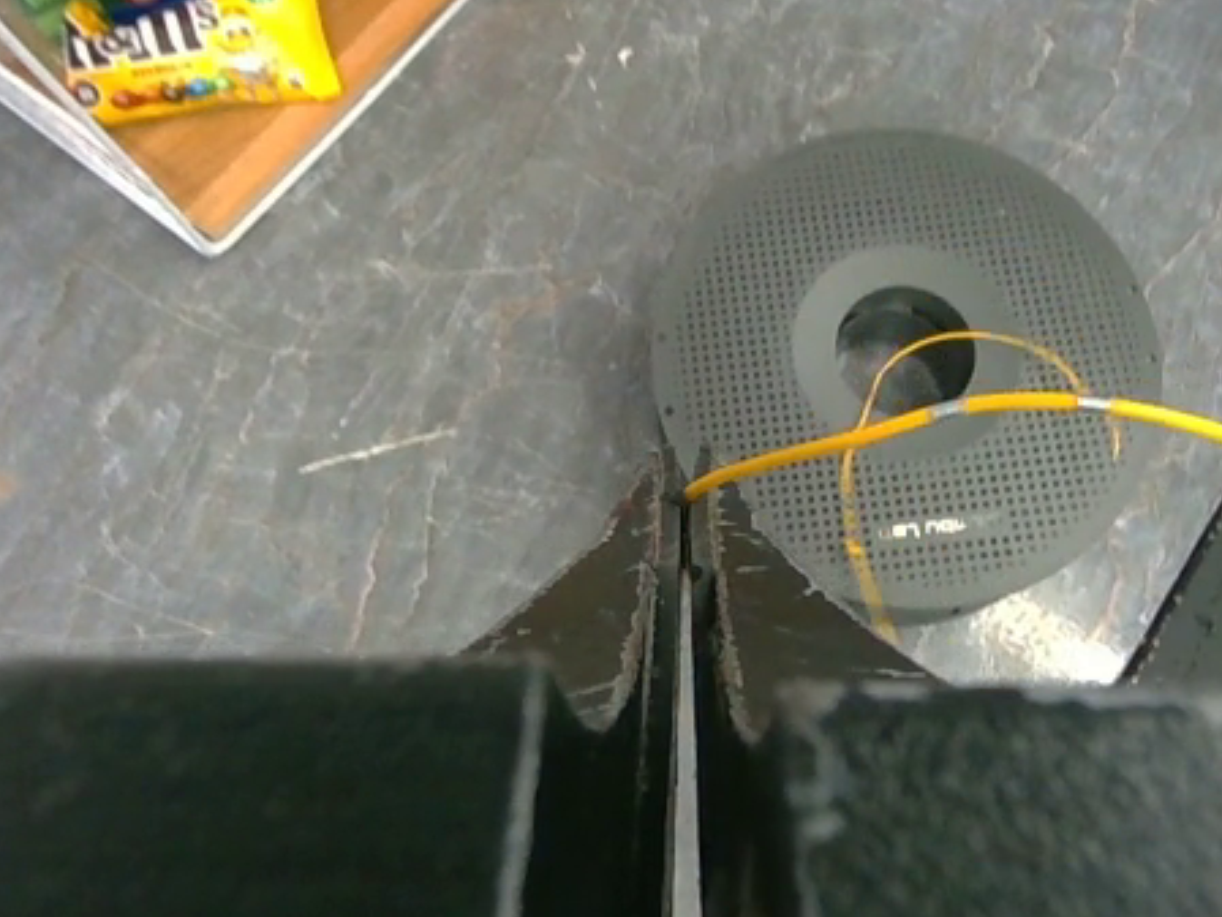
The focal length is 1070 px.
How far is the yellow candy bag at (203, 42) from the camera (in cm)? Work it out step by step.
Real span: about 11.3 cm
Opposite edges: (66, 59), (320, 28)
Span in pixels = sqrt((320 - 66)^2 + (59 - 28)^2) = 256 px
Distance from the camera = focal length * real span / span in pixels = 1070 * 11.3 / 256 = 47.2 cm
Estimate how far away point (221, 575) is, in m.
0.450
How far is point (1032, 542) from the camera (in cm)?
39.0
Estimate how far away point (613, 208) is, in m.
0.512
